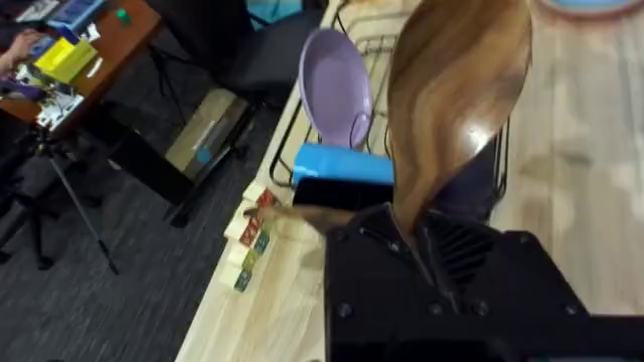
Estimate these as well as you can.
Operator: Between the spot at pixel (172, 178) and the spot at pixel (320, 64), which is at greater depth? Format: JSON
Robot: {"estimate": "spot at pixel (172, 178)"}
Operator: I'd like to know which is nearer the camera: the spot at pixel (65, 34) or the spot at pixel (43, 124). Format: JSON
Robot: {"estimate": "spot at pixel (43, 124)"}
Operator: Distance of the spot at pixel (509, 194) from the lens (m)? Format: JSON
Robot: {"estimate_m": 0.48}
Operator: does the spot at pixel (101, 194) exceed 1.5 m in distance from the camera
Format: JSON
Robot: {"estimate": true}
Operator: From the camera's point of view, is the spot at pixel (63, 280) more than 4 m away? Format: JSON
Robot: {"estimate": false}
